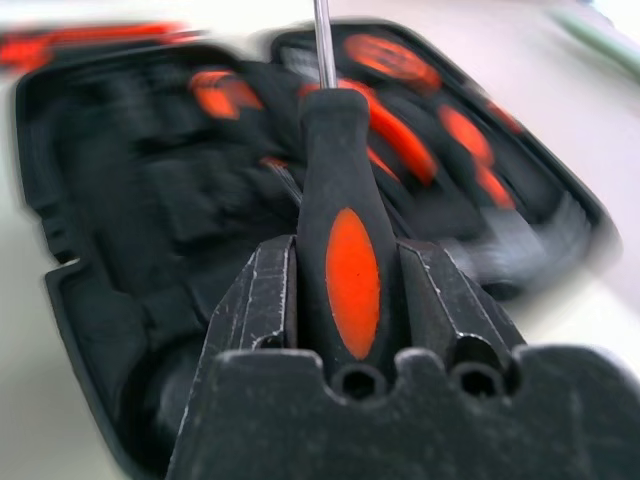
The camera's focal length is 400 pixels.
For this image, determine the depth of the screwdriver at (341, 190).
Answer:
Roughly 3.9 in.
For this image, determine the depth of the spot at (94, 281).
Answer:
Roughly 6.2 in.
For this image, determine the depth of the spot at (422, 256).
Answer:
Roughly 3.2 in.
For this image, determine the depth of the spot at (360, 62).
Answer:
Roughly 11.1 in.
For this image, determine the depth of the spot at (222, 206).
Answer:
Roughly 7.6 in.
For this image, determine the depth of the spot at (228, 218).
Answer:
Roughly 7.6 in.
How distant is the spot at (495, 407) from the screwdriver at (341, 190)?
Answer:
Somewhere around 2.4 in.
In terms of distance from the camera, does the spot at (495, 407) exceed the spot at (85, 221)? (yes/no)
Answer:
No
